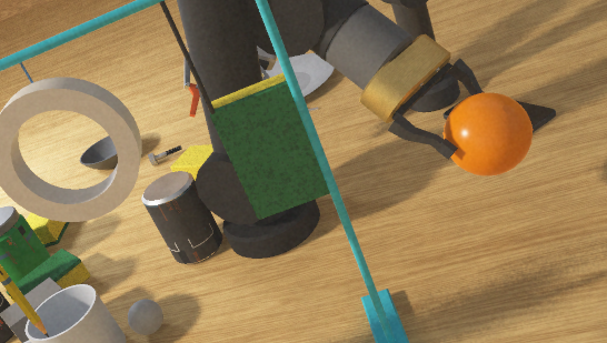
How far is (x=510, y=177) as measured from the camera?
0.794m

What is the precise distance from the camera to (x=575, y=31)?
3.457 feet

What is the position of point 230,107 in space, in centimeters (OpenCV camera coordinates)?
(-5.4, -4.8, 48.0)

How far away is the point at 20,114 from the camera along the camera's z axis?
17.16 inches

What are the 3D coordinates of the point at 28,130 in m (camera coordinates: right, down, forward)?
(-0.727, -0.110, 1.658)

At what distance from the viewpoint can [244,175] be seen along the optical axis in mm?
508

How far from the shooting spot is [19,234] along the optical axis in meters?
0.949

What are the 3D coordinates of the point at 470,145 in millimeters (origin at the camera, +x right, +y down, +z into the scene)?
(160, -24, 642)

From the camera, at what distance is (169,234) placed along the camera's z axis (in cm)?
83.5

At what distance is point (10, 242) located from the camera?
3.079 feet

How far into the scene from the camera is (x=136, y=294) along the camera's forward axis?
84.6 cm

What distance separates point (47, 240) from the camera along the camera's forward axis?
104.5 centimetres
